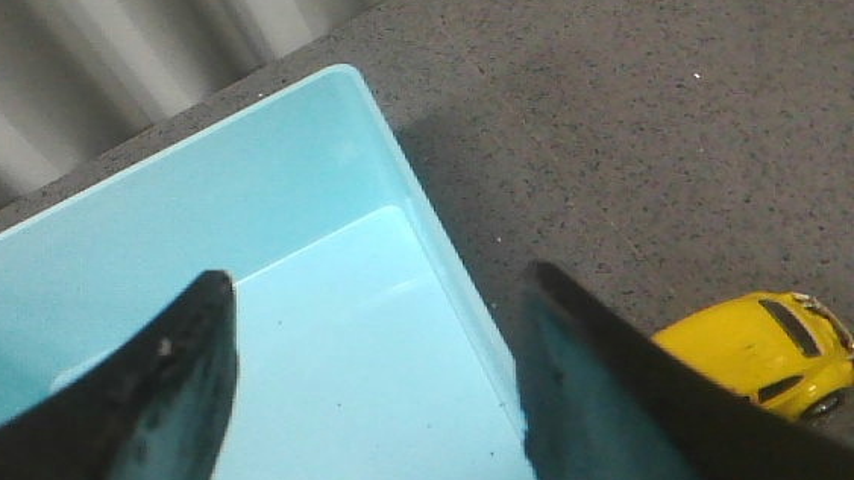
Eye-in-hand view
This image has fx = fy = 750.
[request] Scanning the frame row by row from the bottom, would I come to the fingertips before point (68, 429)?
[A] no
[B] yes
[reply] A
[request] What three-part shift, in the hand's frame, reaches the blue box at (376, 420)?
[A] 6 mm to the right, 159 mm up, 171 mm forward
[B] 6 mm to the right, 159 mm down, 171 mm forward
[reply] B
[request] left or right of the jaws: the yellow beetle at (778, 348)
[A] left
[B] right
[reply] B
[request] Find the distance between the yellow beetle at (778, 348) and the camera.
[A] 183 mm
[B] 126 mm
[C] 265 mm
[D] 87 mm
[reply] C
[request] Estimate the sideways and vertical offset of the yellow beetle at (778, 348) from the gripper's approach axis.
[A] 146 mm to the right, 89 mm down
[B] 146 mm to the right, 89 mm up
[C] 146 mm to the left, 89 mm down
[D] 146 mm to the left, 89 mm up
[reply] A
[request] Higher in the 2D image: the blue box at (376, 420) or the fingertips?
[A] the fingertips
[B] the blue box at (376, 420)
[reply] A
